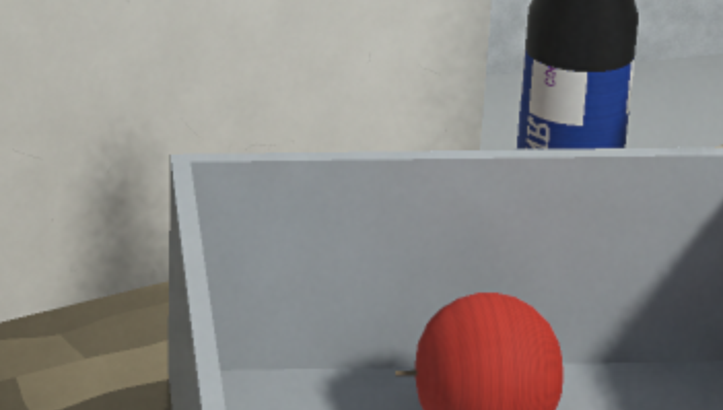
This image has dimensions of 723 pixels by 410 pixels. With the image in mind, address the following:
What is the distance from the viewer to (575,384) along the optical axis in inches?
44.77

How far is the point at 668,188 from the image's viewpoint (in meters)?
1.117

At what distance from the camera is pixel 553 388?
3.438ft

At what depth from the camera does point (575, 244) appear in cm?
112.4

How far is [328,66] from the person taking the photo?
1648 mm

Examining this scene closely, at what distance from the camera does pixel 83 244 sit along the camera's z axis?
1591 millimetres

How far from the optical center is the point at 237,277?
43.63 inches
